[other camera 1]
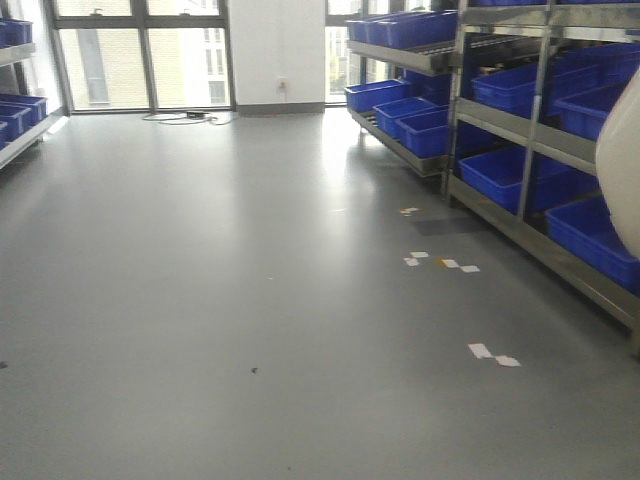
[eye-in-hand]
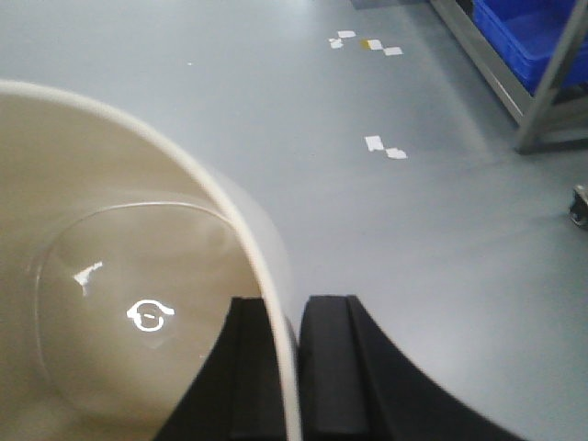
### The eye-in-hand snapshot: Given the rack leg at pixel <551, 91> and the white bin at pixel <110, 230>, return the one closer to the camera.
The white bin

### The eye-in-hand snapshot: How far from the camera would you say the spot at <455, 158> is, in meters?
1.43 m

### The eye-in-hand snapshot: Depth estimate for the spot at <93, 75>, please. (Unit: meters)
1.81 m

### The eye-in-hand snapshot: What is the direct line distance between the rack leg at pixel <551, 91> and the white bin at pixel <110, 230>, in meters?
1.33 m

